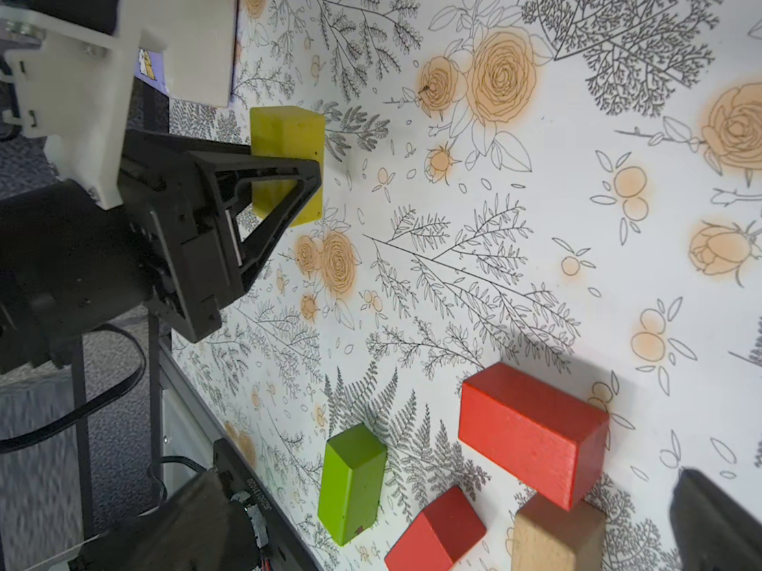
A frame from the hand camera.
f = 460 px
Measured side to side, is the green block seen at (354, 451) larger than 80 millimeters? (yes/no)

No.

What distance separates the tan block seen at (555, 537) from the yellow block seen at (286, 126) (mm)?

221 millimeters or so.

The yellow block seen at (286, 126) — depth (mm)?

Approximately 245 millimeters.

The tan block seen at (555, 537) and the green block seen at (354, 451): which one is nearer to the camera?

The tan block is in front.

